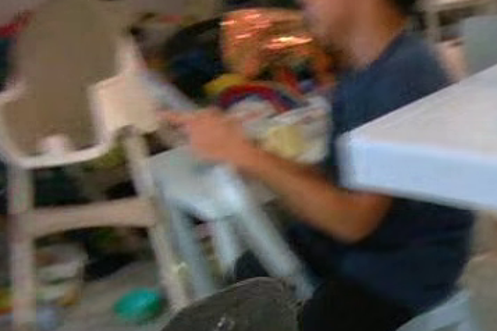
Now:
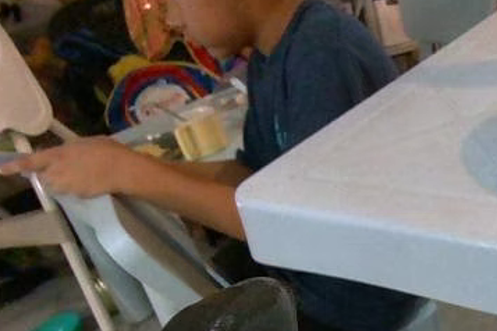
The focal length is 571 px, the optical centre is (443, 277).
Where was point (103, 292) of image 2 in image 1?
[182, 273]
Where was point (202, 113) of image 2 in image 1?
[287, 122]
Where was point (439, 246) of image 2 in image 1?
[483, 165]
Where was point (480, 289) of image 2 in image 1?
out of view
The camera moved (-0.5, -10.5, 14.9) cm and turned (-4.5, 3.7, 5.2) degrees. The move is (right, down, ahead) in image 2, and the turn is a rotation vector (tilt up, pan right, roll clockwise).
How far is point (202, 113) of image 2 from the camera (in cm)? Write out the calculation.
Match in image 1: (287, 122)
Lens distortion: small
With the camera's turn undone = (287, 122) rotated by (4.5, -3.7, -5.2) degrees = (226, 86)
Parallax in y = 86 - 113 = -27 px
Pixels from centre = 86 - 277 = -191 px
Depth = (focal length · move down - pixels from centre · move ahead) / parallax = (571 · (-10.5) - (-191) · 14.9) / (-27) = (-5995.5 - (-2845.9)) / (-27) = -3149.6 / (-27) = 116.7 cm
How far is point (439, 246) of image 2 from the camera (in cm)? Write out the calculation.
Match in image 1: (483, 165)
Lens distortion: small
With the camera's turn undone = (483, 165) rotated by (4.5, -3.7, -5.2) degrees = (434, 116)
Parallax in y = 116 - 246 = -130 px
Pixels from centre = 116 - 277 = -161 px
Depth = (focal length · move down - pixels from centre · move ahead) / parallax = (571 · (-10.5) - (-161) · 14.9) / (-130) = (-5995.5 - (-2398.9)) / (-130) = -3596.6 / (-130) = 27.7 cm
